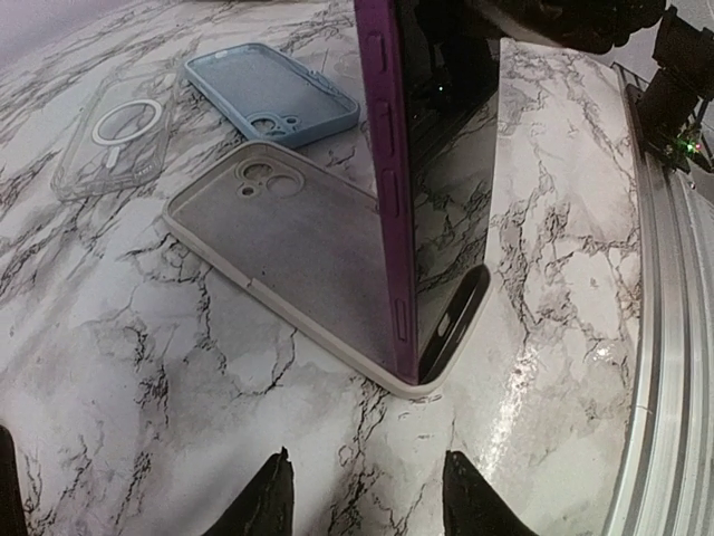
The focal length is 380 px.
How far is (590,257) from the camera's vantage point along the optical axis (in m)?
0.193

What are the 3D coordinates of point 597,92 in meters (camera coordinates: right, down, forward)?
(0.274, -0.215, 0.348)

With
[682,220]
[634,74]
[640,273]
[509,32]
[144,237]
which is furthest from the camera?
[634,74]

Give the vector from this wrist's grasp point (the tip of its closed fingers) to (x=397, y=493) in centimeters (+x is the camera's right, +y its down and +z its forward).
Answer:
(1.1, 2.4, 2.6)

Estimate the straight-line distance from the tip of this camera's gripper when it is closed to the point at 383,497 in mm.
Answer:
36

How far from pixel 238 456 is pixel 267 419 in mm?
18

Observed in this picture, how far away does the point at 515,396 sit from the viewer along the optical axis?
144mm

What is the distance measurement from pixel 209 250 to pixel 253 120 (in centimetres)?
11.0

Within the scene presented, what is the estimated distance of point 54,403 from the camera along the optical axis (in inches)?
4.54

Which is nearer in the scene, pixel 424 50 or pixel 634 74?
pixel 424 50

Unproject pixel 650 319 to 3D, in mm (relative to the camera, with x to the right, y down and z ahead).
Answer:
(168, 26, 175)

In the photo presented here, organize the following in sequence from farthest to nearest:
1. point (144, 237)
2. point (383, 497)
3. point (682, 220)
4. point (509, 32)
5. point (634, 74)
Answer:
point (634, 74) > point (682, 220) > point (144, 237) > point (383, 497) > point (509, 32)

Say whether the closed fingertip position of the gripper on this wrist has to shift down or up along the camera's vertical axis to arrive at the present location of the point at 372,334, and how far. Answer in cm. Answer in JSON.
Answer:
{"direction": "up", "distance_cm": 2.9}

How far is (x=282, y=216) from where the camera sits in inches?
7.10

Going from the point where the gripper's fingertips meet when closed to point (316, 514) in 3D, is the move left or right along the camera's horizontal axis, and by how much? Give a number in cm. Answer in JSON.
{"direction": "left", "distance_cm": 1.7}

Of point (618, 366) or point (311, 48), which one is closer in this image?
point (618, 366)

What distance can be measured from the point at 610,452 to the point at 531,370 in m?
0.057

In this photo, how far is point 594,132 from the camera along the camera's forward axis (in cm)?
28.3

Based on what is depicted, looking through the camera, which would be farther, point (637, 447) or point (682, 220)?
point (682, 220)

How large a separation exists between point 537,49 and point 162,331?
50.5cm

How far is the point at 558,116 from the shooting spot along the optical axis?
28.5 cm

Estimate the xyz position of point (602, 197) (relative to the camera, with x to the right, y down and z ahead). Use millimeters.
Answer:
(171, -56, 228)

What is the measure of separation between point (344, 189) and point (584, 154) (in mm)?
203

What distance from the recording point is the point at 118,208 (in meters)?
0.175

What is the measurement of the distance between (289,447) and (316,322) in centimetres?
5.1

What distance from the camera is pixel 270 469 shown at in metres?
0.081

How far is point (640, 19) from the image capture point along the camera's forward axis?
3.68 inches
